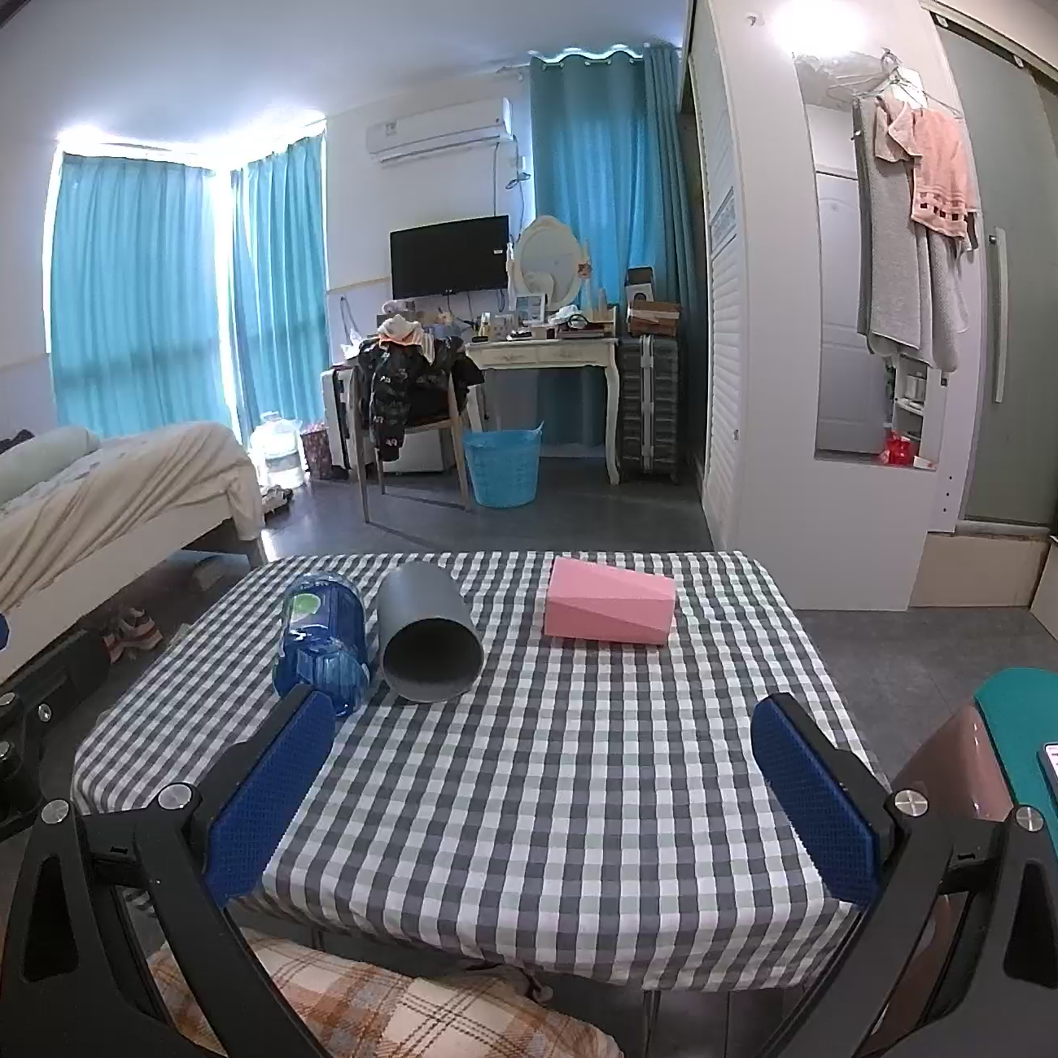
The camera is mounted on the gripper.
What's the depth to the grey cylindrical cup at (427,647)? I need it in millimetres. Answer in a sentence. The grey cylindrical cup at (427,647) has a depth from the camera of 373 millimetres.
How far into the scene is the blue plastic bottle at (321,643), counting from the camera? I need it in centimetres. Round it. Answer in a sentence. The range from the camera to the blue plastic bottle at (321,643) is 30 centimetres.
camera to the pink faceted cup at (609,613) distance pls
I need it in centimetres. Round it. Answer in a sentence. In camera coordinates, the pink faceted cup at (609,613) has a depth of 37 centimetres.
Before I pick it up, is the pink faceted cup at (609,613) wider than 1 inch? yes
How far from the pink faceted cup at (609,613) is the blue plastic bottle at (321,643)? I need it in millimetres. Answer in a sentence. Taking depth into account, the blue plastic bottle at (321,643) and the pink faceted cup at (609,613) are 205 millimetres apart.
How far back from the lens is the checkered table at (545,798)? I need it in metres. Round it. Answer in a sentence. Measured from the camera, the checkered table at (545,798) is 0.26 metres away.
